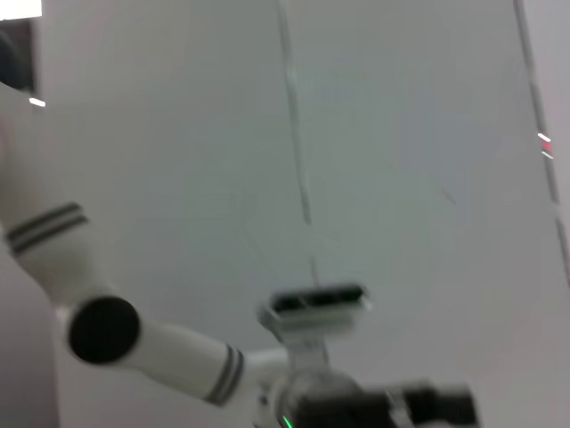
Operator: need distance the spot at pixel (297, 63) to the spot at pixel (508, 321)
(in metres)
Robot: 0.514 m.
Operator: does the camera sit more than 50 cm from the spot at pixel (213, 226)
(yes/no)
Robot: Yes.
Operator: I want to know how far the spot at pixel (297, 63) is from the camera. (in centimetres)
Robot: 86.6 cm.
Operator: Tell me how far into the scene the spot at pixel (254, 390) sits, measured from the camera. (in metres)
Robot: 0.485 m.
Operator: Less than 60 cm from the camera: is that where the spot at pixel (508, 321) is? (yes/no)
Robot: No.
